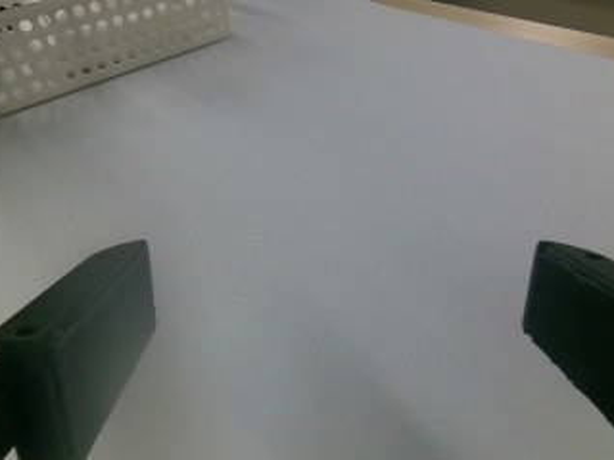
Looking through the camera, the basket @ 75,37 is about 34.3 centimetres away.
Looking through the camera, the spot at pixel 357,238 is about 21.2 centimetres away.
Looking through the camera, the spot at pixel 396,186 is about 23.7 centimetres away.
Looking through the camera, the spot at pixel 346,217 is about 22.4 centimetres away.
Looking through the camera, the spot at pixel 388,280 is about 19.2 centimetres away.
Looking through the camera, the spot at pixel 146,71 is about 38.9 centimetres away.
